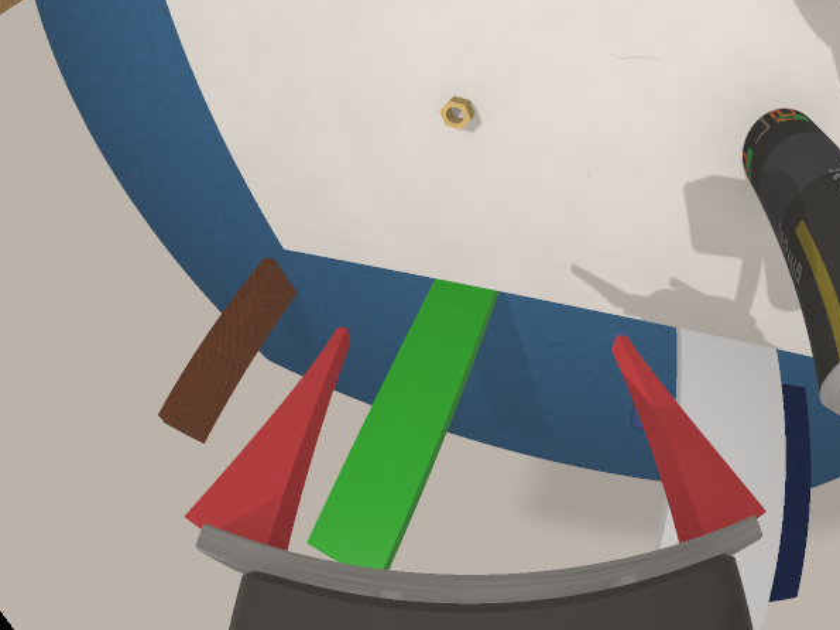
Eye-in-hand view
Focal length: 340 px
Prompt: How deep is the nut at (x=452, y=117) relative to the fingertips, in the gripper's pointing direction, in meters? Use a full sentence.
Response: The axial distance from the jaws to the nut at (x=452, y=117) is 0.124 meters.

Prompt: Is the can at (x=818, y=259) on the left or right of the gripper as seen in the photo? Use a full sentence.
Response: Measured against the claw, the can at (x=818, y=259) lies right.

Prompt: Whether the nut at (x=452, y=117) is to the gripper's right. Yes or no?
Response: no

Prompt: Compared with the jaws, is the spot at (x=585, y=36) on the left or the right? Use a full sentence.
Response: To center on the spot at (x=585, y=36), the arm must translate right.

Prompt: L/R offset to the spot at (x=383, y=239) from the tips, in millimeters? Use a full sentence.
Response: The left/right displacement of the spot at (x=383, y=239) relative to the tool tip is 75 millimeters to the left.

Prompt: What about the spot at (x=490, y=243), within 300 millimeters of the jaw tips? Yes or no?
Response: yes

